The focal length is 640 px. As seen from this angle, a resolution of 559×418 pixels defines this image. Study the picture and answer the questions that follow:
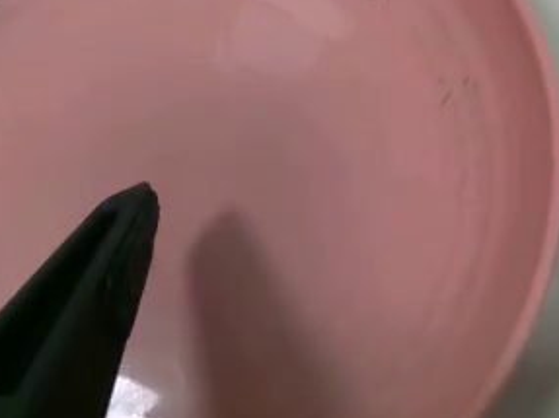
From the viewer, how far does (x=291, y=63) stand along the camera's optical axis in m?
0.147

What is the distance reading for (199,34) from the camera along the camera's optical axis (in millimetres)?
157

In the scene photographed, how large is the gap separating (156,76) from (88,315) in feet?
0.268

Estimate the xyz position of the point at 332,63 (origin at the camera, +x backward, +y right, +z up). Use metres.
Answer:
(-0.143, 0.012, 0.033)

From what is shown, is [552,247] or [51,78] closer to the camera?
[552,247]

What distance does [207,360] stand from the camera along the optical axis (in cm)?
13.3

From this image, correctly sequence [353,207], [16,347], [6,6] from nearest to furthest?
[16,347]
[353,207]
[6,6]

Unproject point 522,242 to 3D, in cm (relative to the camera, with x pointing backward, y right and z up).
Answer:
(-11.0, 4.4, -0.6)

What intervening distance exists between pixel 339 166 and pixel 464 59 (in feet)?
0.113

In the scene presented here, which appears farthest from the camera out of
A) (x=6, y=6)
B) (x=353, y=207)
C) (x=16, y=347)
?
(x=6, y=6)

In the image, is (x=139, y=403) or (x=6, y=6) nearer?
(x=139, y=403)

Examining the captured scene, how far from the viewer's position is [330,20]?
14.5 centimetres

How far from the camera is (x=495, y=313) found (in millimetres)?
109

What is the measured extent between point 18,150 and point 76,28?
34mm

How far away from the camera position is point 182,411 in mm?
131

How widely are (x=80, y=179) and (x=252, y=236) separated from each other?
0.046 meters

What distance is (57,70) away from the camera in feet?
0.540

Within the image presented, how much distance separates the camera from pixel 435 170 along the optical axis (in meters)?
0.127

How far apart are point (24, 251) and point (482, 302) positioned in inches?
4.09

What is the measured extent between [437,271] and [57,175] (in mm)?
93

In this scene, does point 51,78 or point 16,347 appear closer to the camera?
point 16,347

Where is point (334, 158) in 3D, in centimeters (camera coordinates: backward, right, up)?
(-13.8, 1.2, 1.1)

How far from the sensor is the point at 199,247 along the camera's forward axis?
0.143 metres
